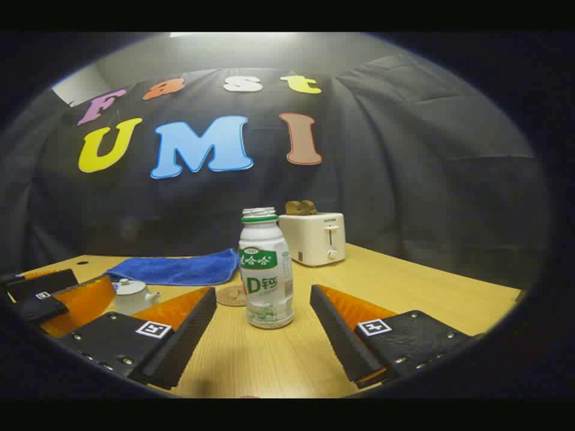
<question>When you look at this picture and think about how far things are from the camera, which would you say is nearer, point 164,253 or the coaster seen at 230,296?</question>
<answer>Going with the coaster seen at 230,296.</answer>
<question>When you look at this picture and think about how far things are from the camera, which would you say is nearer, point 179,325 or point 300,164?</question>
<answer>Going with point 179,325.</answer>
<question>When you look at this picture and think about how far things are from the camera, which would you say is nearer, point 335,127 or point 253,284?</question>
<answer>Going with point 253,284.</answer>
<question>When you look at this picture and think about how far things are from the camera, which would you say is nearer, point 245,189 or point 208,258?</question>
<answer>Going with point 208,258.</answer>
<question>What is the direct line distance between the coaster seen at 230,296 and point 245,189?</question>
<answer>0.406 m or so.</answer>
